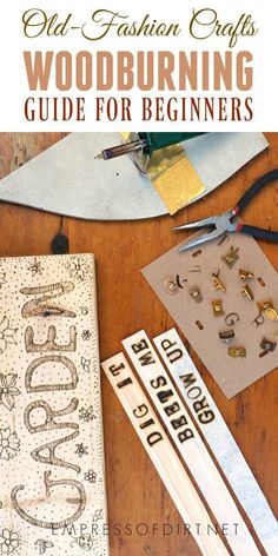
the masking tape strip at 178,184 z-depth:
0.94 m
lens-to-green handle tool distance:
0.91 m
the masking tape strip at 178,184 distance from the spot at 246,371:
0.17 m
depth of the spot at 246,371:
0.93 m
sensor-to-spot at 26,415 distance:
0.92 m
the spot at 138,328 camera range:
0.93 m
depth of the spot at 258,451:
0.92 m
